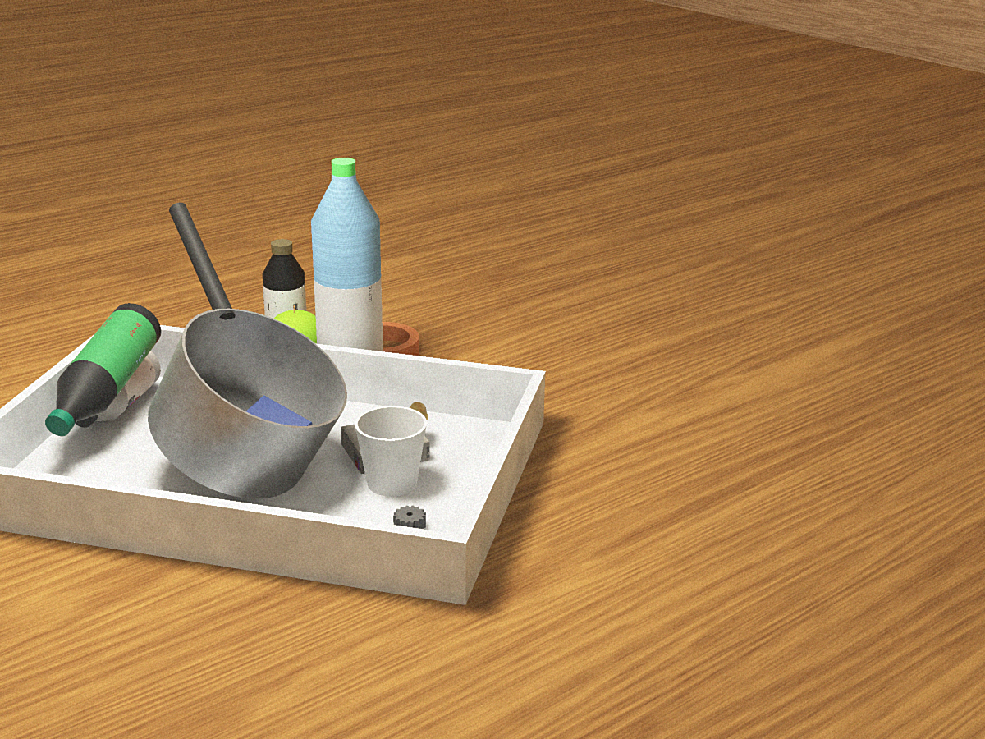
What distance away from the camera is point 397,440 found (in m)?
1.43

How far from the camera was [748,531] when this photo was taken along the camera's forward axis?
142.9cm

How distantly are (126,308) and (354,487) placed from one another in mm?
389

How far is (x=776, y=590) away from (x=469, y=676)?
1.144ft

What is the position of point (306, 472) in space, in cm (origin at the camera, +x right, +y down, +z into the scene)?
(-22.2, 12.3, 152.3)

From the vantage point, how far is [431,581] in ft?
4.25

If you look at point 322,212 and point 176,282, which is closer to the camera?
point 322,212

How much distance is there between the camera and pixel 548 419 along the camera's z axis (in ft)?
5.44

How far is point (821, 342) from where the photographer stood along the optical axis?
188.7cm

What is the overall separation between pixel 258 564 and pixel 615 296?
0.88 m

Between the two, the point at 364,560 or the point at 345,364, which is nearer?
the point at 364,560

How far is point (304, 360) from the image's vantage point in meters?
1.54

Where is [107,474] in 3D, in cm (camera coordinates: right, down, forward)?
(-45.6, 12.4, 151.2)

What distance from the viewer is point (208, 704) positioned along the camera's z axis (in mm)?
1159

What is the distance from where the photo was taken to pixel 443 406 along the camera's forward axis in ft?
5.44

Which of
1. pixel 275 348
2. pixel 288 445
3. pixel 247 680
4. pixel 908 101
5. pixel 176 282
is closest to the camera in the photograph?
pixel 247 680

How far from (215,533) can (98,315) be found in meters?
0.72
